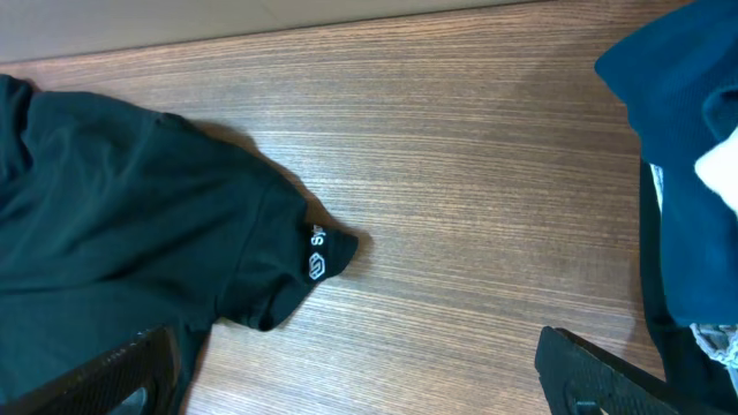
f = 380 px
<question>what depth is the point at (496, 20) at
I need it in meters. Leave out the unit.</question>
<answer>0.290</answer>
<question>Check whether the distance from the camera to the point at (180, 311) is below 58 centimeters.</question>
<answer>Yes</answer>
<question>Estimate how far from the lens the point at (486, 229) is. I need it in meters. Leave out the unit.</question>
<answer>0.281</answer>
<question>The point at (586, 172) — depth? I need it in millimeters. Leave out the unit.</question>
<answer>262</answer>
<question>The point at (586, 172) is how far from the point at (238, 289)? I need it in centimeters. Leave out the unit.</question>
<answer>29.8</answer>
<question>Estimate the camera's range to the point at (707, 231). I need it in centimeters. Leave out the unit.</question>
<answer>15.5</answer>
